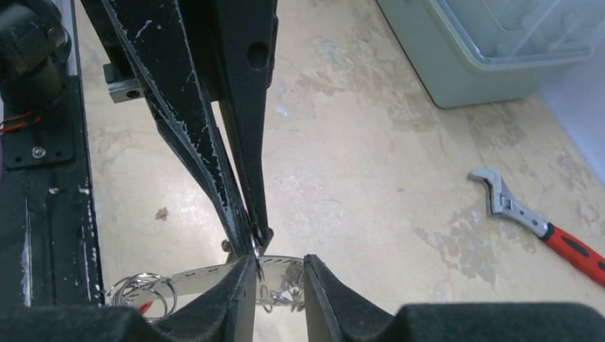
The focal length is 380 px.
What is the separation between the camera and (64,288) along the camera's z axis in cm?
36.0

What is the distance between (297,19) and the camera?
62.3 centimetres

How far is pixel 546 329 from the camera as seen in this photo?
0.033 metres

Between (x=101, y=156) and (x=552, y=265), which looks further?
(x=552, y=265)

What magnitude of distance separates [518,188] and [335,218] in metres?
0.285

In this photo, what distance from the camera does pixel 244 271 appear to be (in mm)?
113

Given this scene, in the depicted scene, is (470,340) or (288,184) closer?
(470,340)

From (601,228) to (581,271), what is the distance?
3.58 inches

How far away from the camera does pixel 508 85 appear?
57.4cm

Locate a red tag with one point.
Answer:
(144, 308)

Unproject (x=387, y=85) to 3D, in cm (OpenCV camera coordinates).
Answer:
(13.0, -13.1, 59.4)

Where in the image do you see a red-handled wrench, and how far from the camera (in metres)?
(554, 235), 0.511 metres

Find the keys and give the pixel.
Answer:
[282,295]

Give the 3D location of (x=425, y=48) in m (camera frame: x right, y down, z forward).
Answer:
(0.183, -0.183, 0.578)

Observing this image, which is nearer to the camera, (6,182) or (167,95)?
(167,95)

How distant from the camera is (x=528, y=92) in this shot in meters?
0.625

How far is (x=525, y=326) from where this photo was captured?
0.110 feet

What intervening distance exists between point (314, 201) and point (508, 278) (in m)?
0.262

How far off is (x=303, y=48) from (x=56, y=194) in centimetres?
39.7

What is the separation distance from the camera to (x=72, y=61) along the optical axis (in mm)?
488
